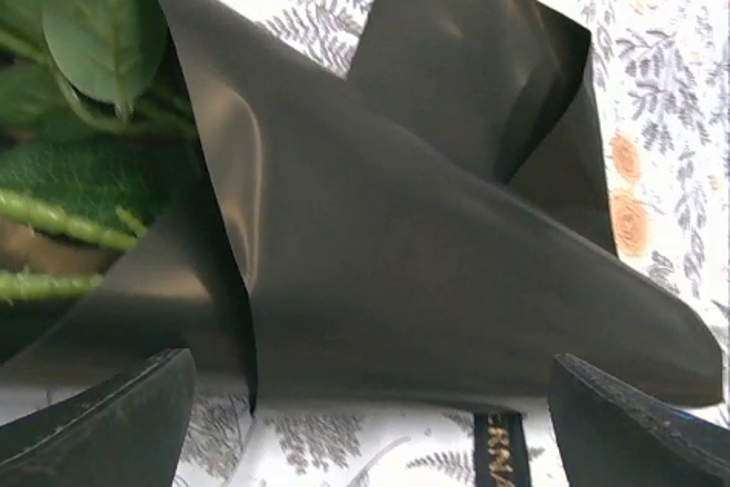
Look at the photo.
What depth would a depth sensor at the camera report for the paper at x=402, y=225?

approximately 18.2 centimeters

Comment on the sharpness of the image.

Somewhat soft and grainy

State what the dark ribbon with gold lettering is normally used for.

Tying or decorating gifts and bouquets

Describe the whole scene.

A dark, slightly shiny sheet is wrapped around green leaves and stems, like a bouquet, with the foliage at the left. It lies on a white surface printed with grey fern-like plants and some orange round shapes. Two dark gripper fingers reach in from the bottom corners, and a dark strip with gold letters shows between them.

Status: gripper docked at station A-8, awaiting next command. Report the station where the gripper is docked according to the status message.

A-8

